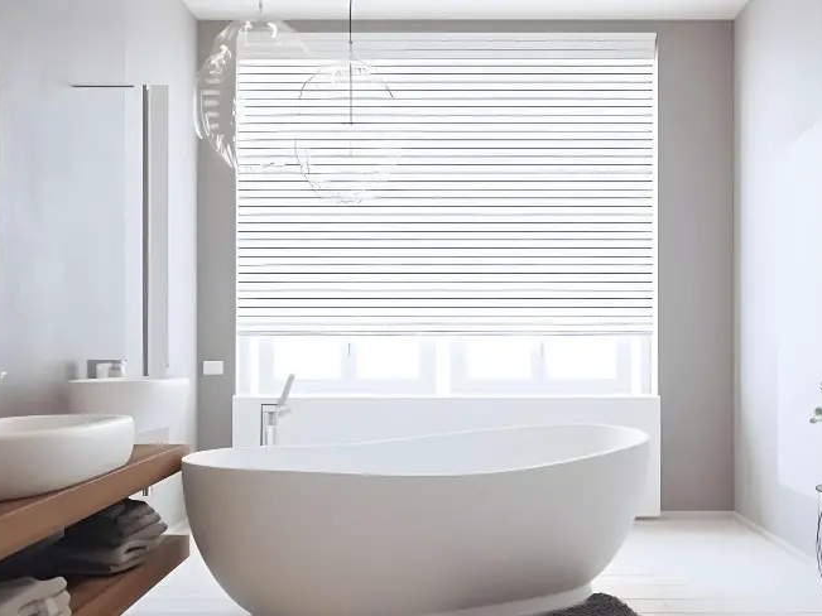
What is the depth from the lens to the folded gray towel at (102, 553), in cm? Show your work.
Edge pixels: (55, 558), (158, 543)
Real size parallel to the image plane ≈ 31.7 cm
Size in pixels = √((158 − 55)² + (558 − 543)²) = 104 px
Focal length ≈ 950 px
Depth = focal length × real size ÷ size in pixels = 950 × 31.7 ÷ 104 = 289.6 cm
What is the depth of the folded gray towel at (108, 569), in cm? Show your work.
Edge pixels: (59, 565), (143, 562)
Real size parallel to the image plane ≈ 25.4 cm
Size in pixels = √((143 − 59)² + (565 − 562)²) = 84 px
Depth = focal length × real size ÷ size in pixels = 950 × 25.4 ÷ 84 = 287.3 cm
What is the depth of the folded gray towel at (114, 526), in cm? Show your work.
Edge pixels: (65, 538), (159, 514)
Real size parallel to the image plane ≈ 30.5 cm
Size in pixels = √((159 − 65)² + (538 − 514)²) = 97 px
Depth = focal length × real size ÷ size in pixels = 950 × 30.5 ÷ 97 = 298.7 cm
